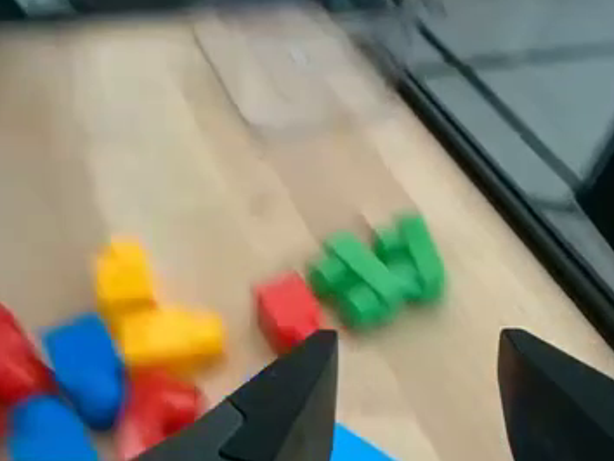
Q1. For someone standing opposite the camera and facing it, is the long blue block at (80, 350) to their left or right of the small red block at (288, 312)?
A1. right

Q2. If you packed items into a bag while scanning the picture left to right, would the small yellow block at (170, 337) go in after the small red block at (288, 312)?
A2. no

